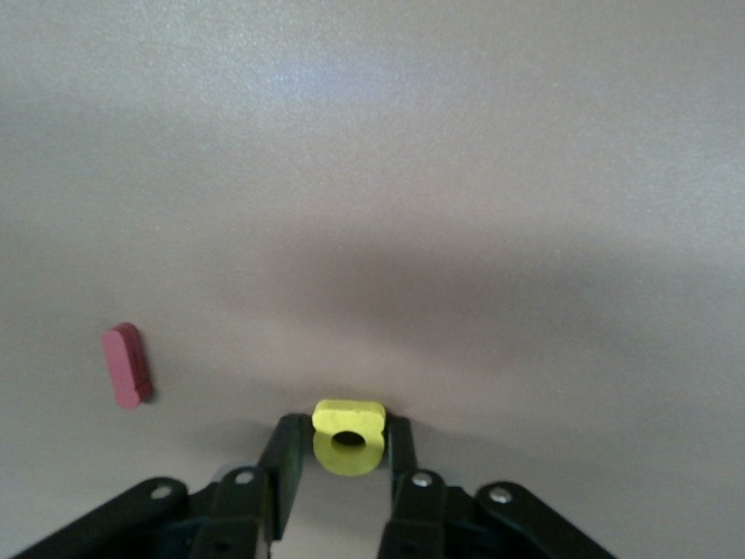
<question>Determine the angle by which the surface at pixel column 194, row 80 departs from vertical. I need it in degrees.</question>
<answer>90 degrees</answer>
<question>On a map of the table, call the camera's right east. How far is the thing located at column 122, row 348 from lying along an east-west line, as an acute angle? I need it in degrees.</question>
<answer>82 degrees</answer>
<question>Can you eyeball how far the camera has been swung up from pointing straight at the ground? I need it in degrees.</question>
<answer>14 degrees</answer>
